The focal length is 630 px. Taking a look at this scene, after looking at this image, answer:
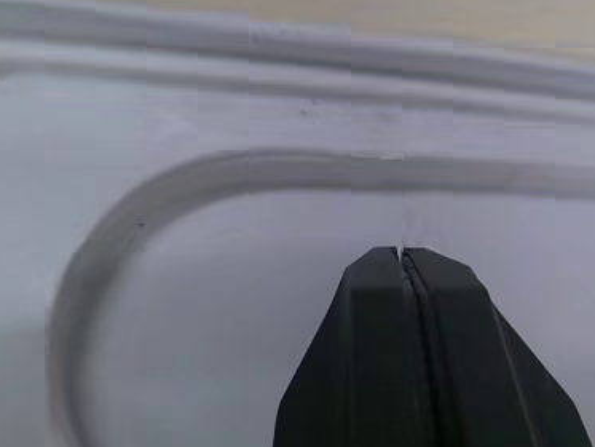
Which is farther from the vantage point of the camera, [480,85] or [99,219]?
[480,85]

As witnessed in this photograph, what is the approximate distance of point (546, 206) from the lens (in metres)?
0.120

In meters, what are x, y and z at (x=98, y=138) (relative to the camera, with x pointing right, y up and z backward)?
(-0.031, 0.013, -0.100)

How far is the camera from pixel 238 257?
0.332 ft

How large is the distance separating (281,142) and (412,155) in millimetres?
24

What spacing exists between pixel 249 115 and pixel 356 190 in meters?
0.022

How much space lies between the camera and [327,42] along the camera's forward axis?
112 millimetres

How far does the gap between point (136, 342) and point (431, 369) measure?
4.5cm

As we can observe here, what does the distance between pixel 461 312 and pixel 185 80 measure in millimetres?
62

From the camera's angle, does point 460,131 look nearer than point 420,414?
No

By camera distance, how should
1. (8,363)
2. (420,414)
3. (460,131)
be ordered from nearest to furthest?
(420,414) < (8,363) < (460,131)

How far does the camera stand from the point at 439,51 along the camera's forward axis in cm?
12.1

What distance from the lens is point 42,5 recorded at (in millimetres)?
100

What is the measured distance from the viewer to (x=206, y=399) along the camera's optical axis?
0.092 metres

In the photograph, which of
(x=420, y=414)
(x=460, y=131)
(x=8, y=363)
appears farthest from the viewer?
(x=460, y=131)

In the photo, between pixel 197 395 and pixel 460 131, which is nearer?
pixel 197 395

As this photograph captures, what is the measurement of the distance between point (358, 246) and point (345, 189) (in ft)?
0.034

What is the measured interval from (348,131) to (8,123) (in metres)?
0.054

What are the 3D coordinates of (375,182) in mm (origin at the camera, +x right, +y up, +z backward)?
(14, 7, -111)

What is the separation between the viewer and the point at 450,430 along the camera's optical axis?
6.0 cm

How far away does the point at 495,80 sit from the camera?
0.402 feet

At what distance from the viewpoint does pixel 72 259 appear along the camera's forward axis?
92 mm

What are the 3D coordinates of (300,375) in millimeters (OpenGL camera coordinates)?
(0, -17, -69)
